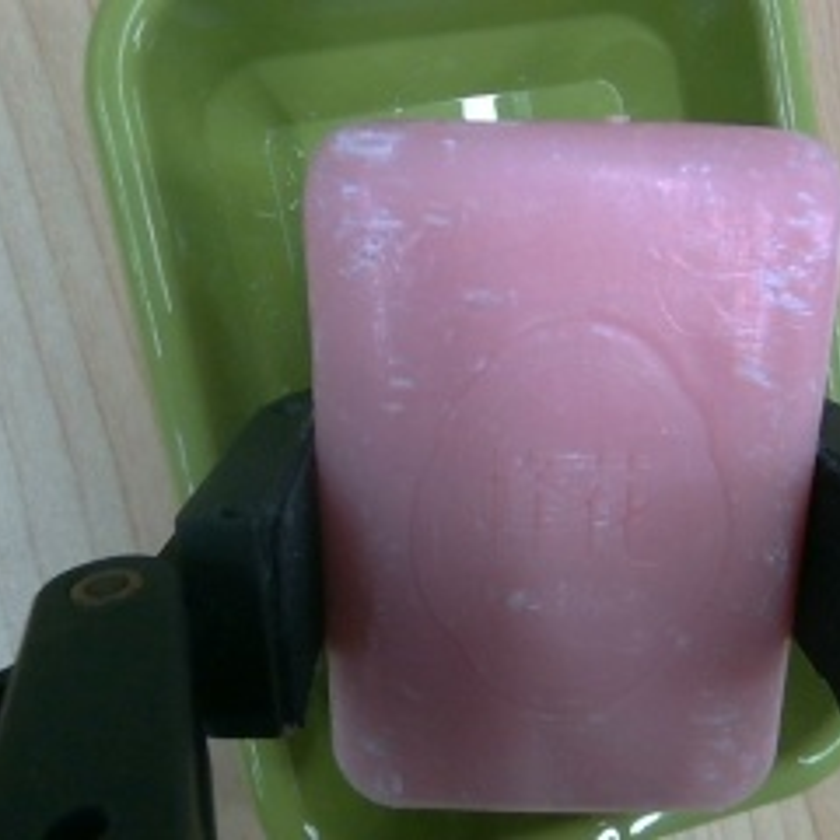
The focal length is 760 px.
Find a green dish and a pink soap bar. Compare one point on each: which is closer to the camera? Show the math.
Green dish: pixel (229, 78), depth ≈ 10.0 cm
Pink soap bar: pixel (572, 274), depth ≈ 6.3 cm
Depths: 6.3 < 10.0
Closer: pink soap bar
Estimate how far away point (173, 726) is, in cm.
4.9
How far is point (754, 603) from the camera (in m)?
0.071
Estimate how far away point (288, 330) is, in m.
0.114
